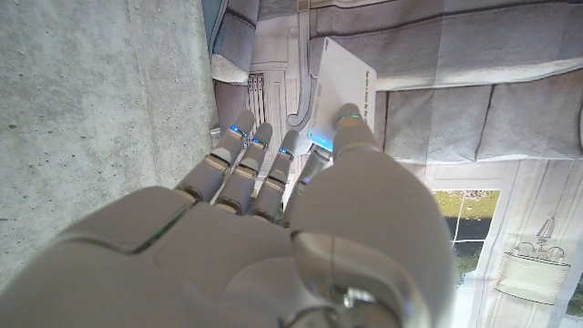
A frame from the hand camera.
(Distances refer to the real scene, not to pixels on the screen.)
Input: Give an estimate of the distance between the spot at 380,38 and the spot at 62,37. Use a full sentence.
Output: From the spot at 380,38 to the spot at 62,37 it is 56 cm.
Input: Can you tell how far the spot at 426,121 is from the camera? Use a full sentence.
Output: In this image, the depth of the spot at 426,121 is roughly 44 cm.
Input: What depth does the camera see the spot at 62,37 at? Use a full sentence.
Output: The z-distance from the camera to the spot at 62,37 is 28 cm.
